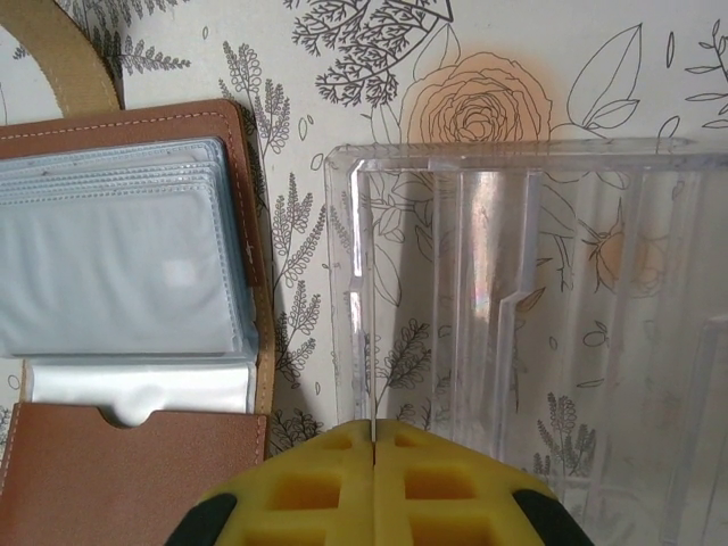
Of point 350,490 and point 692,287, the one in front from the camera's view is point 350,490.
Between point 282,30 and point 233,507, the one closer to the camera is point 233,507.
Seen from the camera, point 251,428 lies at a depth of 143mm.
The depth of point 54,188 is 139mm.
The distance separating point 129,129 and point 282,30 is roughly 56mm.
